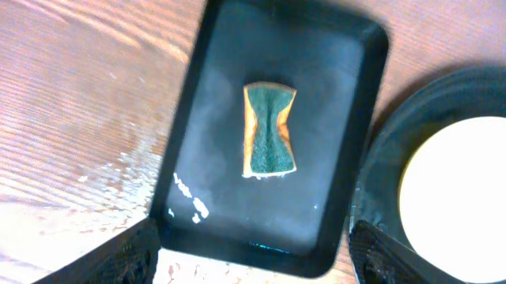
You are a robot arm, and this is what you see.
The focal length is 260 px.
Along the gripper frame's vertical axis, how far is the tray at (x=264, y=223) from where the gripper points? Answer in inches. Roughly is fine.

5 in down

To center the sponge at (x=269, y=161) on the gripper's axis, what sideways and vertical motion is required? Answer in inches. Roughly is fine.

1 in to the right, then 2 in down

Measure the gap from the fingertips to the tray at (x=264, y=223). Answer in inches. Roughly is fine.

8 in

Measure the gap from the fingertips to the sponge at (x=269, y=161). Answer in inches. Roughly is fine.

6 in

